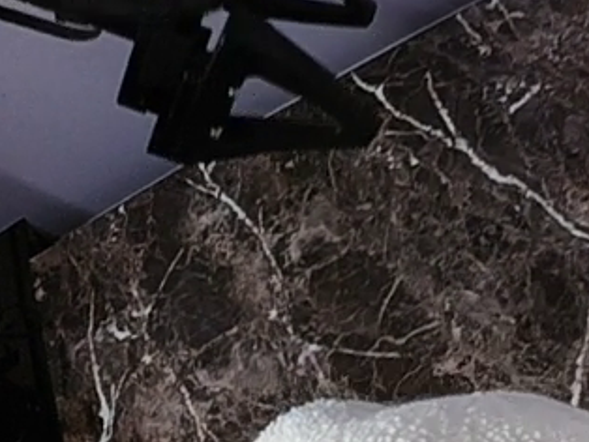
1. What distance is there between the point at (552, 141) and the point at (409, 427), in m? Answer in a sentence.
The Euclidean distance from the point at (552, 141) to the point at (409, 427) measures 0.426 m.
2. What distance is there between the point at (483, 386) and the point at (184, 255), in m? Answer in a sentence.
The Euclidean distance from the point at (483, 386) to the point at (184, 255) measures 0.261 m.
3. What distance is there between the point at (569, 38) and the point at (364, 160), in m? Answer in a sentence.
The Euclidean distance from the point at (569, 38) to the point at (364, 160) measures 0.217 m.
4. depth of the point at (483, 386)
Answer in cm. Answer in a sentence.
From where the picture was taken, the point at (483, 386) is about 38.5 cm away.
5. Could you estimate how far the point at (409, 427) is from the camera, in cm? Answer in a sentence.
The point at (409, 427) appears at a camera distance of 9.1 cm.
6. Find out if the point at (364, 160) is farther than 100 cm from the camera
No
